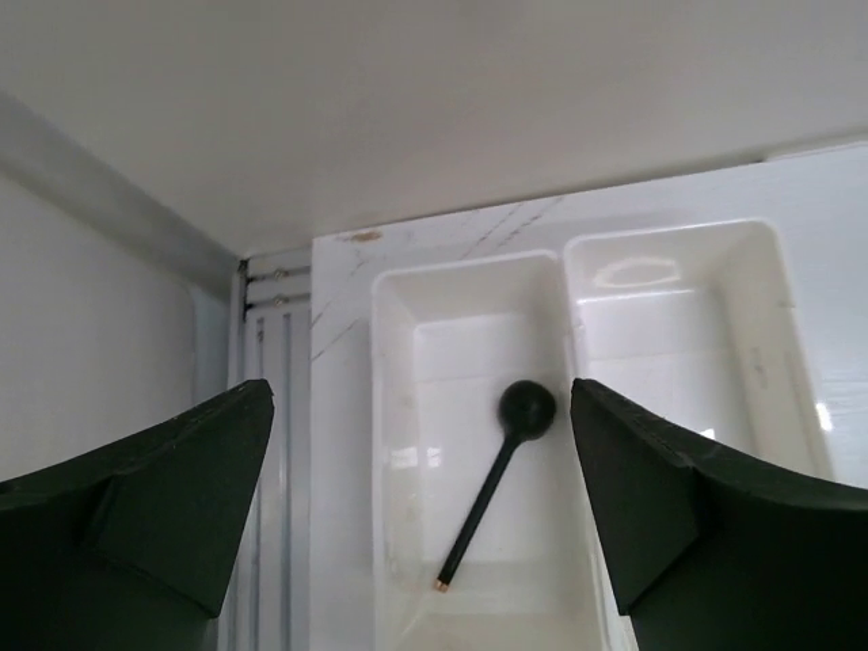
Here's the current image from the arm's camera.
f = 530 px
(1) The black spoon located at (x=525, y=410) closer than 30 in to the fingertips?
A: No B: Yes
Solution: B: Yes
